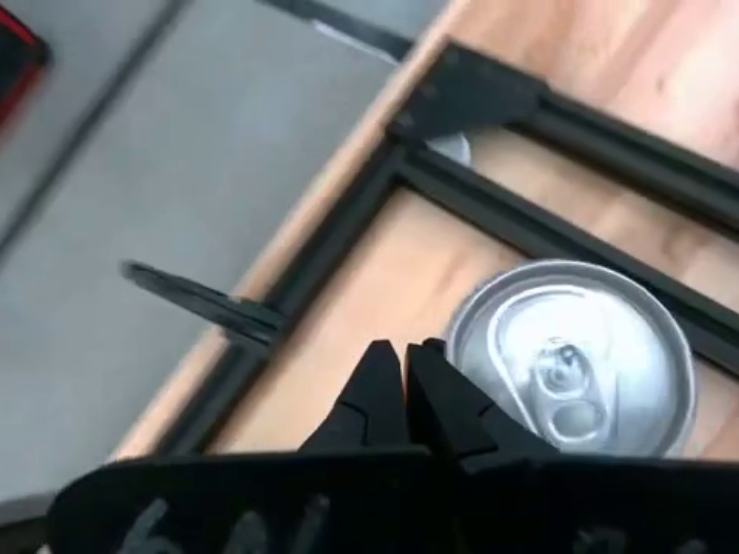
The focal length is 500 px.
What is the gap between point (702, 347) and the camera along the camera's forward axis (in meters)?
0.206

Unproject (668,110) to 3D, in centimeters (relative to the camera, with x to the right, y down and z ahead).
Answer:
(14.7, -8.2, 24.7)

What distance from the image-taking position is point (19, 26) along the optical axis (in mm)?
1495

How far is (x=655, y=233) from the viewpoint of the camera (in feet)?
0.764

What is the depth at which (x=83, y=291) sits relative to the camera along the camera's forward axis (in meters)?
1.326

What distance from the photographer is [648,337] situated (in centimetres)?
15.9

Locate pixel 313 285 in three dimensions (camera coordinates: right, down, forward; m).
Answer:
(-0.029, 0.004, 0.255)

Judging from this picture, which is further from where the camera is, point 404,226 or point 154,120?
point 154,120

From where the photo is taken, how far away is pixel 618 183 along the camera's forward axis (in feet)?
0.795

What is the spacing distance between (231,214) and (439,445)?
125.3 centimetres

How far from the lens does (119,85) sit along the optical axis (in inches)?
57.93

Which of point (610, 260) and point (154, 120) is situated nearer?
point (610, 260)

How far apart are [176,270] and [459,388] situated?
1291 mm

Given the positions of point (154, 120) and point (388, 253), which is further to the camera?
point (154, 120)

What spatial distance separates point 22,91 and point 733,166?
1.947 metres

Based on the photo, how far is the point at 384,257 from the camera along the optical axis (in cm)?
26.1

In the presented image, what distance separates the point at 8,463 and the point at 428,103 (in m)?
1.511

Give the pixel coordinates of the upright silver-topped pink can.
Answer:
(570, 365)
